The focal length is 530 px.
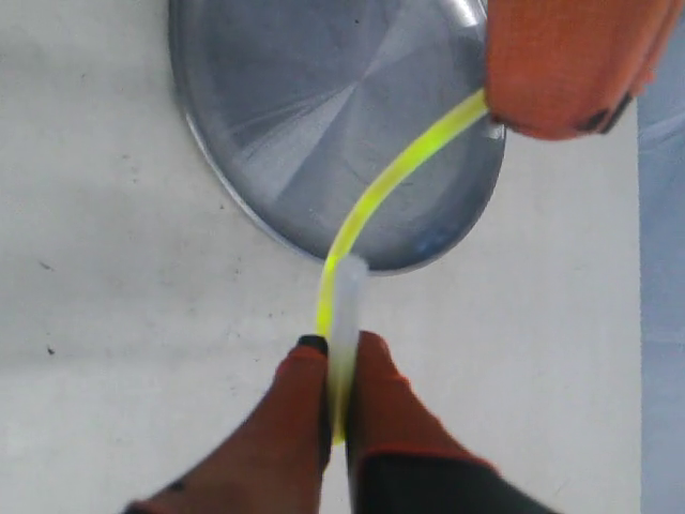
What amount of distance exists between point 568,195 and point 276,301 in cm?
30.0

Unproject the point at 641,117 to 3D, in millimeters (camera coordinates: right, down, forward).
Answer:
(383, -149, 680)

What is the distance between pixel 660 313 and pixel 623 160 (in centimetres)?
21.8

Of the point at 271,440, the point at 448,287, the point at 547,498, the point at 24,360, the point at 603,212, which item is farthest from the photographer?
the point at 603,212

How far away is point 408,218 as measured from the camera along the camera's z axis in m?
0.36

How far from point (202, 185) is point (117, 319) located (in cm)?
8.1

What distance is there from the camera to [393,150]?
359 mm

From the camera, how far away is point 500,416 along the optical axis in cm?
40.6

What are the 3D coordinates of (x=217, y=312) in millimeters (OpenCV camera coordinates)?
(-67, 42, 287)

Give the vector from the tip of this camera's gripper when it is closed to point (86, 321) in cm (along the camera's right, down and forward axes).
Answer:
(-12.0, 0.9, 13.1)

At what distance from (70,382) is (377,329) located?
17.9 centimetres

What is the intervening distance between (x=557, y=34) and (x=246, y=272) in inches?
9.20

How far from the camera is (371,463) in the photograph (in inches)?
2.72

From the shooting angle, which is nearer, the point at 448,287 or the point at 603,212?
the point at 448,287

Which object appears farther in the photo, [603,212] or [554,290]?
[603,212]

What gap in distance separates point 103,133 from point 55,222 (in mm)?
49

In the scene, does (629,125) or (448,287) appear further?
(629,125)

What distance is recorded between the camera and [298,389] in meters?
0.09

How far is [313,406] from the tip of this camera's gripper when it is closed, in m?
0.04

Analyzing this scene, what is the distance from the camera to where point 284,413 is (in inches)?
3.24

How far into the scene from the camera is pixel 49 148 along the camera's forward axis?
0.25m

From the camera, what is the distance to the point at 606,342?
490mm

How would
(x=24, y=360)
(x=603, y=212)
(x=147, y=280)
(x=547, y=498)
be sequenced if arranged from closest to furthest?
1. (x=24, y=360)
2. (x=147, y=280)
3. (x=547, y=498)
4. (x=603, y=212)

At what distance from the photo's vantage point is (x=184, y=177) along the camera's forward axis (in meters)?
0.28

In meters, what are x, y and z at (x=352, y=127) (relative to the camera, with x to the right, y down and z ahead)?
(0.007, -0.069, 0.343)

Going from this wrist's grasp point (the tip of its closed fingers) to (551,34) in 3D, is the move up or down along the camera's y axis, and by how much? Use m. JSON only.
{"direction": "up", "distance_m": 0.065}

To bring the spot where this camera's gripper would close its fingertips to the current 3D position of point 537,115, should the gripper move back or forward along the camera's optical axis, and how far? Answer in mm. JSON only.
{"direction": "back", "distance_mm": 26}
